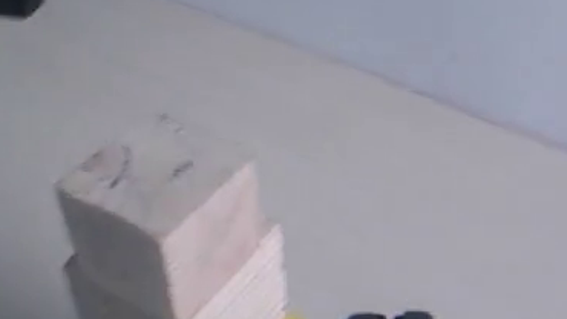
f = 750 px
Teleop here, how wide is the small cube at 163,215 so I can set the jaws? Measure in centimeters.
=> 5.6 centimeters
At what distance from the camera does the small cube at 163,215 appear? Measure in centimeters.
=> 20.6 centimeters
